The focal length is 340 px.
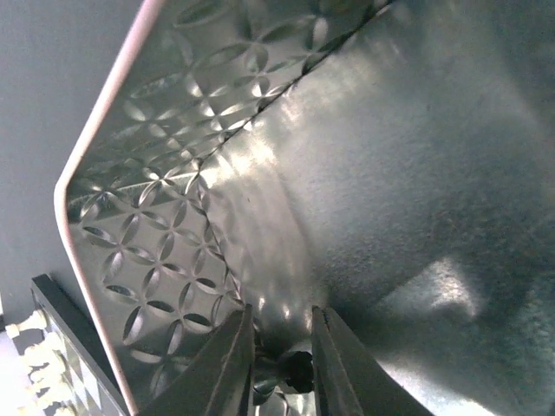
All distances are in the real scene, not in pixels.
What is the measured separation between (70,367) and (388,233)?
0.317 metres

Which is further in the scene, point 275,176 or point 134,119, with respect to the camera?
point 275,176

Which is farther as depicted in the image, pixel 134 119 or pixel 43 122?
pixel 43 122

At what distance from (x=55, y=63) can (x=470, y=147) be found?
21.6 centimetres

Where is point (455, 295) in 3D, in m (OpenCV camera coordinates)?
(0.040, 0.019, 0.073)

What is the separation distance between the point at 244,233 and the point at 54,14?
16.5cm

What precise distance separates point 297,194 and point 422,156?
0.035 m

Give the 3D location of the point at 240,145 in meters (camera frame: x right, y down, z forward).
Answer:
(-0.010, -0.019, 0.103)

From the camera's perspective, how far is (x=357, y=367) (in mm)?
60

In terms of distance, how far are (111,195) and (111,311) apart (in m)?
0.031

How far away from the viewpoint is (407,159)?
0.073 m

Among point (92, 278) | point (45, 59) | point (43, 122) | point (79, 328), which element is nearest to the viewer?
point (92, 278)

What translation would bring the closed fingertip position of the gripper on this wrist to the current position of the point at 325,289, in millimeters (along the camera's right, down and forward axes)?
(12, -10, 2)

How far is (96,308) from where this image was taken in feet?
0.285

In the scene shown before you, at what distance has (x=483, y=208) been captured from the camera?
2.58 inches

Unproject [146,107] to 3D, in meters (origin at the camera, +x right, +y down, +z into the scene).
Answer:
(-0.023, -0.018, 0.060)

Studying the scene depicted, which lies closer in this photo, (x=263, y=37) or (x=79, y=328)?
(x=263, y=37)

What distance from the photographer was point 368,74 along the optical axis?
7.4 cm

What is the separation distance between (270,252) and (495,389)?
0.065 metres

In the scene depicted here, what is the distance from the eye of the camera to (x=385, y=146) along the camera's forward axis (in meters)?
0.076

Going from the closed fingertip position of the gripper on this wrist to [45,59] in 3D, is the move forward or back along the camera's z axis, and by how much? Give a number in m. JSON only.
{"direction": "forward", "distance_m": 0.104}

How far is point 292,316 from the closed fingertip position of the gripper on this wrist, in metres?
0.013

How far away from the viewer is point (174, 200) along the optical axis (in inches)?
4.42

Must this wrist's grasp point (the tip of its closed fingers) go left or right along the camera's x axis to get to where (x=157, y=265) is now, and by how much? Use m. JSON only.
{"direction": "left", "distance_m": 0.038}

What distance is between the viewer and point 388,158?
76mm

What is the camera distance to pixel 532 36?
55mm

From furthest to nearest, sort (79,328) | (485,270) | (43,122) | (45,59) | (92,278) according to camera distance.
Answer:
(79,328), (43,122), (45,59), (92,278), (485,270)
